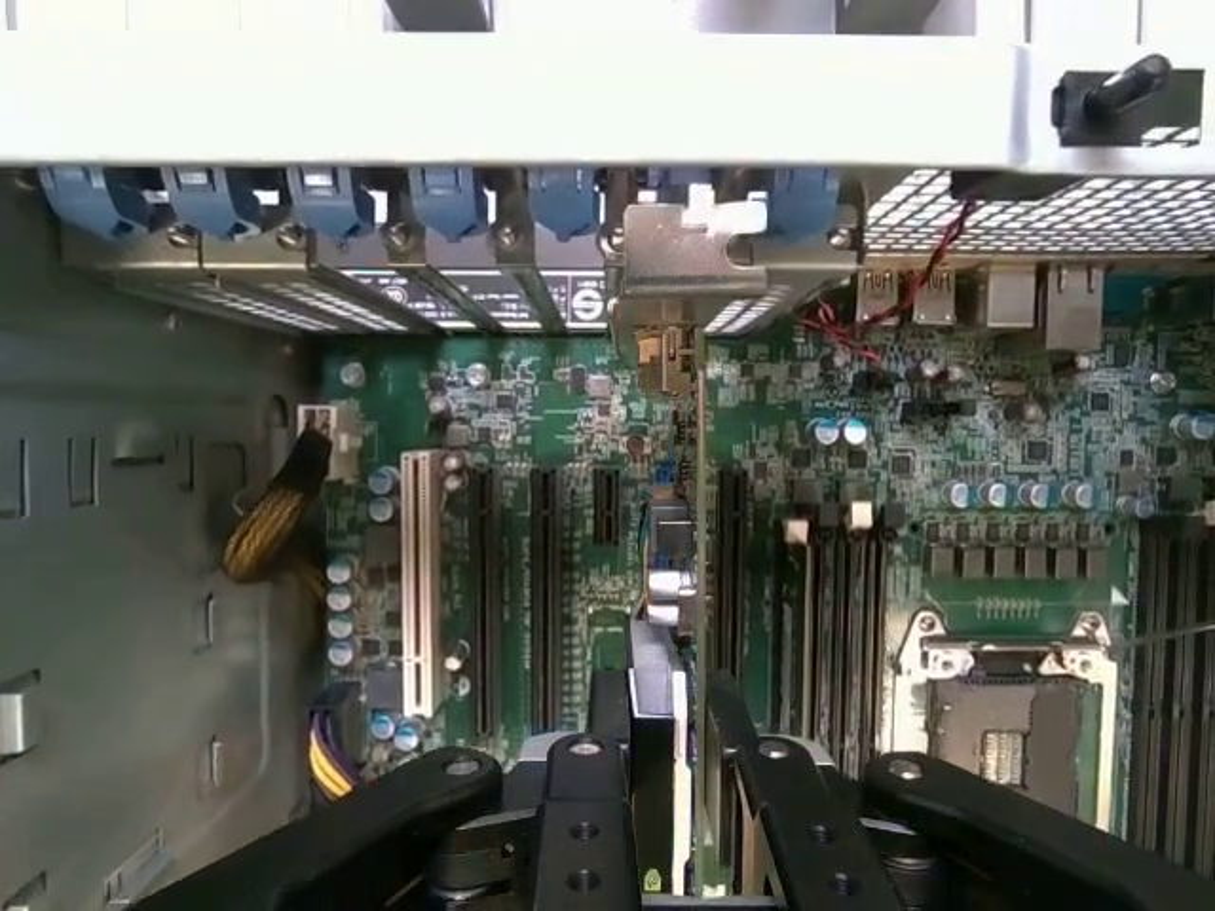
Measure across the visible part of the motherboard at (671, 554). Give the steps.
True size ≈ 27.3 cm
Endpoints: (329, 554), (1138, 554)
Size in pixels = 1138 - 329 = 809 px
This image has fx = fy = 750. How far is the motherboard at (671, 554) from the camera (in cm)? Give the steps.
Depth = focal length * true size / size in pixels = 750 * 27.3 / 809 = 25.3 cm
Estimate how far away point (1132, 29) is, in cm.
26.0
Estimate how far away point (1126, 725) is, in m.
0.253
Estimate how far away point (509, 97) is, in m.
0.095
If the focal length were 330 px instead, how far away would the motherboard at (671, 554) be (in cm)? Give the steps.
Depth = focal length * true size / size in pixels = 330 * 27.3 / 809 = 11.1 cm
